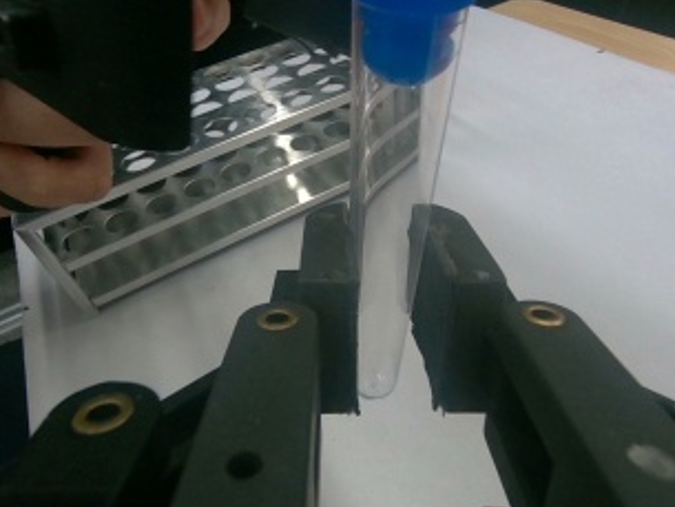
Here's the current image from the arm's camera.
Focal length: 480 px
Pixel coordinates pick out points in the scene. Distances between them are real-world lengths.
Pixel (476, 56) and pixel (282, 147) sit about 25.1 cm from each other.
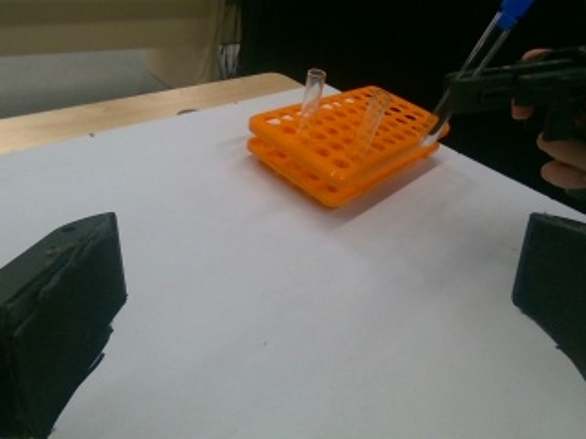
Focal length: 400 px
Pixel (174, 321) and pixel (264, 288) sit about 6.9 cm from each other.
